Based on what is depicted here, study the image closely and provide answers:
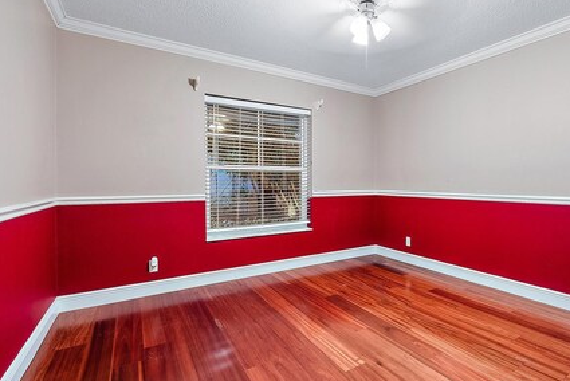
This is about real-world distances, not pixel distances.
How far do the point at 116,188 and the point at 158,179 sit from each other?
35cm

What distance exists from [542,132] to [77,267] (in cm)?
434

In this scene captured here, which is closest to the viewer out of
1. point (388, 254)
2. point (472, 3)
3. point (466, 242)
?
point (472, 3)

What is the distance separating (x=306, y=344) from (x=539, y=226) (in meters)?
2.34

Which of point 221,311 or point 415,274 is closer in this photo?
point 221,311

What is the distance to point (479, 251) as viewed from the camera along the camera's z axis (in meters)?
2.95

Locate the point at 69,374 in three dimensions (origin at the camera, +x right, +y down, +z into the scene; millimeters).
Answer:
(-1204, 1067, 2028)

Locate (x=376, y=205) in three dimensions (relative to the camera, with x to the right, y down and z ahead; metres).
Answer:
(1.43, 0.23, 4.41)

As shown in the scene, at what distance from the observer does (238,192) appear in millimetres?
3703

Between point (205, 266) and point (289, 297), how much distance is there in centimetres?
103

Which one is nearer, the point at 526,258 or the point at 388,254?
the point at 526,258

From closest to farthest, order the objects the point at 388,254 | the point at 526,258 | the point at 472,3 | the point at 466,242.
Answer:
the point at 472,3
the point at 526,258
the point at 466,242
the point at 388,254

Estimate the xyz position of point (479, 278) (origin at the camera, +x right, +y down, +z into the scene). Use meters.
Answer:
(2.12, 0.95, 2.94)

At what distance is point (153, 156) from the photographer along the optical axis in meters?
3.24

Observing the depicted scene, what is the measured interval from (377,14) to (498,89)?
5.18ft

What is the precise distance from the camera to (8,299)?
194 centimetres

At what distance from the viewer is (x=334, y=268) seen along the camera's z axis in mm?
3765

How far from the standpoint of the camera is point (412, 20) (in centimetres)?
242

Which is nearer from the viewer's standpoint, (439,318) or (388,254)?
(439,318)

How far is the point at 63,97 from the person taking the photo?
2936mm

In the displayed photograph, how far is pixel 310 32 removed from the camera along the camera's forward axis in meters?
2.80

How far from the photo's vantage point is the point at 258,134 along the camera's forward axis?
12.4 feet

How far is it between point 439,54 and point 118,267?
3864mm
